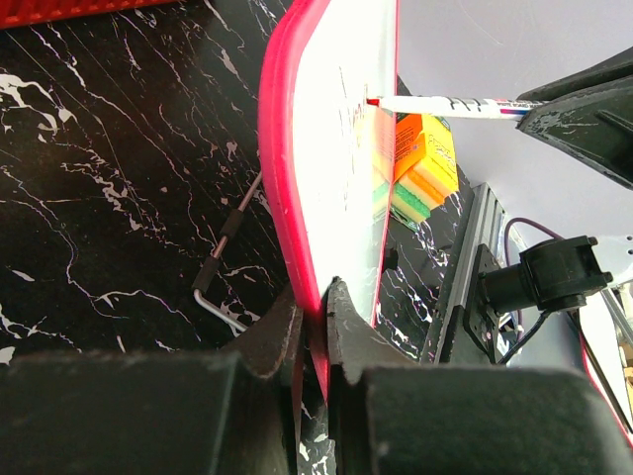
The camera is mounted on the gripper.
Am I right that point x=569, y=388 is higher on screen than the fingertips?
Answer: No.
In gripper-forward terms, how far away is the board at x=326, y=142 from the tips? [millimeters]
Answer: About 16 mm.
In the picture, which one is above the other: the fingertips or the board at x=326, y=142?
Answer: The board at x=326, y=142.
